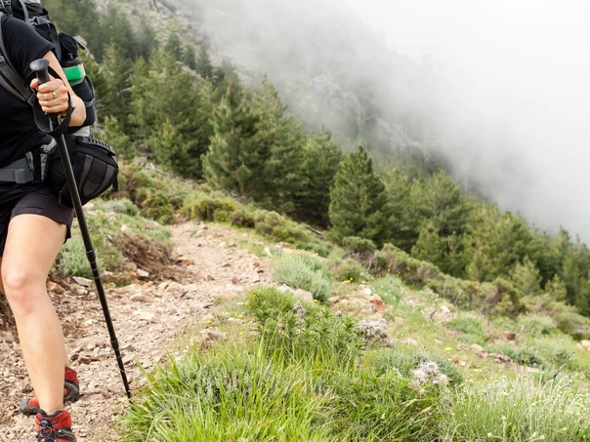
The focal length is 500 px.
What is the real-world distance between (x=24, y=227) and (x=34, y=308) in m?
0.42

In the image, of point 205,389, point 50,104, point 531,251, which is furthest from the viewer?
point 531,251

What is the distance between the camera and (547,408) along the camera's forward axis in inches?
113

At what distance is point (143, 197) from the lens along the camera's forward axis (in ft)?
54.6

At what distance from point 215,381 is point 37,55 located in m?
1.92

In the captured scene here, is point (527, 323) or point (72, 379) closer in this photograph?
point (72, 379)

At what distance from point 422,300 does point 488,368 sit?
5500 millimetres

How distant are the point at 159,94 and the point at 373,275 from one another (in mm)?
36486

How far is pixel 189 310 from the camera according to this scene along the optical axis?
5.67 m

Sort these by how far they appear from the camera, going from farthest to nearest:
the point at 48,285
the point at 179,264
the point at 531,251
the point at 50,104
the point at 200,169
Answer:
1. the point at 531,251
2. the point at 200,169
3. the point at 179,264
4. the point at 48,285
5. the point at 50,104

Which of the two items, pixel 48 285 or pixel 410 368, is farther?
pixel 48 285

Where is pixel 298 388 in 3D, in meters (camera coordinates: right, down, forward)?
(0.01, 0.90, 2.75)

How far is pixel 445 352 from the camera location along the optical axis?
669cm

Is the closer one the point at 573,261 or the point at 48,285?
the point at 48,285

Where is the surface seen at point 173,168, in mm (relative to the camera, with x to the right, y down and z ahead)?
(-9790, -4240, 38631)

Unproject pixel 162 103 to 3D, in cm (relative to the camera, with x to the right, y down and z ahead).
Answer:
(-1189, -1050, 4277)

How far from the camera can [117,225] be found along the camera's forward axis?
925cm

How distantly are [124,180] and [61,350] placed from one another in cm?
1522

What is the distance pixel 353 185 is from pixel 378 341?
3431 centimetres

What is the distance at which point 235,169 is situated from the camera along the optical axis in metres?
34.3

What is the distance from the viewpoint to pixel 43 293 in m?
2.46

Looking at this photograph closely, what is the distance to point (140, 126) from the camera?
4699 cm

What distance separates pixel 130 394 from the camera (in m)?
2.98
